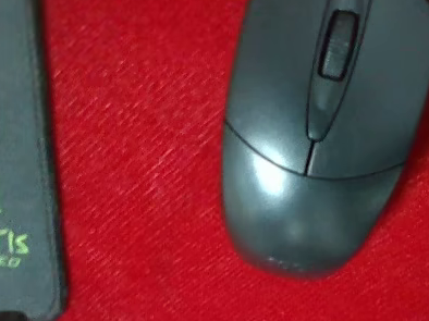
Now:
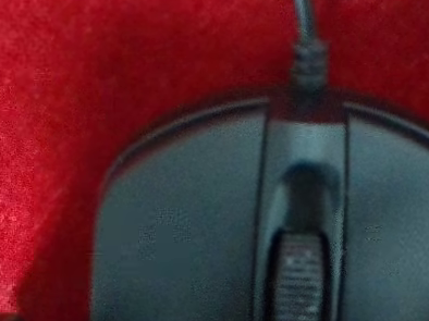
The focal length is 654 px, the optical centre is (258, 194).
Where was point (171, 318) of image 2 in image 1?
[277, 48]
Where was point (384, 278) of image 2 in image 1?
[382, 43]
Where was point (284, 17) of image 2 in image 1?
out of view
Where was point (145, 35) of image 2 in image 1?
out of view
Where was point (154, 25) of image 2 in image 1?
out of view
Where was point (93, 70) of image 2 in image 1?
out of view
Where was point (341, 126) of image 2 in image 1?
out of view
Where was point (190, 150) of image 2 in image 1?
out of view
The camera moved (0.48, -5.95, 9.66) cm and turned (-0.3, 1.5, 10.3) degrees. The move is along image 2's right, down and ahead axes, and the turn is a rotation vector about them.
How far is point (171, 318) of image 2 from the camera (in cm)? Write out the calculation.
In image 1: (277, 48)
Lens distortion: small
With the camera's turn undone = (277, 48) rotated by (0.3, -1.5, -10.3) degrees = (233, 45)
Parallax in y = 45 - 318 = -273 px
Pixels from centre = 45 - 194 = -149 px
Depth = (focal length * move down - pixels from centre * move ahead) / parallax = (654 * (-5.95) - (-149) * 9.66) / (-273) = (-3891.3 - (-1439.34)) / (-273) = -2451.96 / (-273) = 9.0 cm
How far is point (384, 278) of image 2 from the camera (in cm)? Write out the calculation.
In image 1: (382, 43)
Lens distortion: small
With the camera's turn undone = (382, 43) rotated by (0.3, -1.5, -10.3) degrees = (335, 22)
Parallax in y = 22 - 278 = -256 px
Pixels from centre = 22 - 194 = -172 px
Depth = (focal length * move down - pixels from centre * move ahead) / parallax = (654 * (-5.95) - (-172) * 9.66) / (-256) = (-3891.3 - (-1661.52)) / (-256) = -2229.78 / (-256) = 8.7 cm
